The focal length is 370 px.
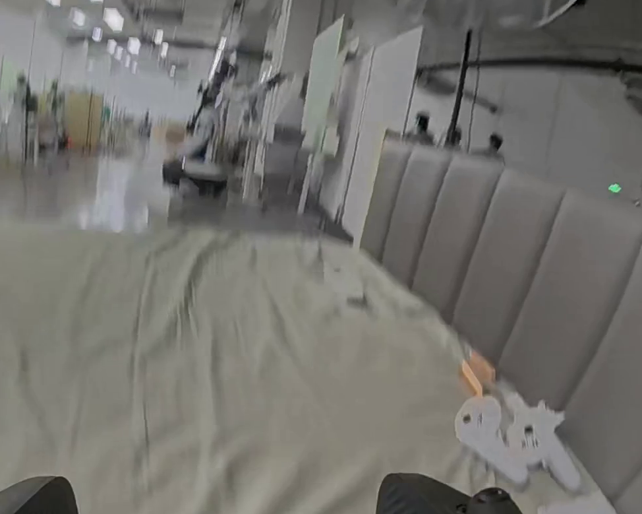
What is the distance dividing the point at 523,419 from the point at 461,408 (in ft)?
0.316

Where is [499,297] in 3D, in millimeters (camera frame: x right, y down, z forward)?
(332, 63, 651)

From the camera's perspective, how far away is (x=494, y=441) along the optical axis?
1.350ft

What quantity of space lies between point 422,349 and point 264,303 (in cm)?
29.5

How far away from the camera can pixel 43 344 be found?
1.259ft

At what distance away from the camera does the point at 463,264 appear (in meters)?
0.749

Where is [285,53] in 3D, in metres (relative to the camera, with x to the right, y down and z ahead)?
(-0.398, -3.196, 5.377)

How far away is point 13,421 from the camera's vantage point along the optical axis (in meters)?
0.259

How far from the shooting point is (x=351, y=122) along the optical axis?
3.654 m

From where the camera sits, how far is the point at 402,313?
761 millimetres

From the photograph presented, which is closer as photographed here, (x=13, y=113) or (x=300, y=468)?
(x=300, y=468)

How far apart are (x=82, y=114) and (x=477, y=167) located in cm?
727.7

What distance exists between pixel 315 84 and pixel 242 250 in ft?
12.612

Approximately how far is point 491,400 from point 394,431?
0.465ft

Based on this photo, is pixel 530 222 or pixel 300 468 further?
pixel 530 222

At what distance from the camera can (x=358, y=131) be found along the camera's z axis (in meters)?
3.442

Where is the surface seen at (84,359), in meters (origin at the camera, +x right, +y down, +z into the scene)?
(-0.292, 0.124, 0.387)

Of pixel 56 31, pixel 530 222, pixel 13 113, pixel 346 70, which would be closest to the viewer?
pixel 530 222

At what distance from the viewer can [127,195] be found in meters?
3.533

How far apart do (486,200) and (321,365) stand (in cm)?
46.4

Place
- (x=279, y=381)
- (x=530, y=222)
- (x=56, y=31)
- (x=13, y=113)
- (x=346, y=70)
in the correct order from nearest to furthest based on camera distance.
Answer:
(x=279, y=381), (x=530, y=222), (x=346, y=70), (x=13, y=113), (x=56, y=31)

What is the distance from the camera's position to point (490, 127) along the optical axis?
7.284 meters

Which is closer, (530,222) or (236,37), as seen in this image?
(530,222)
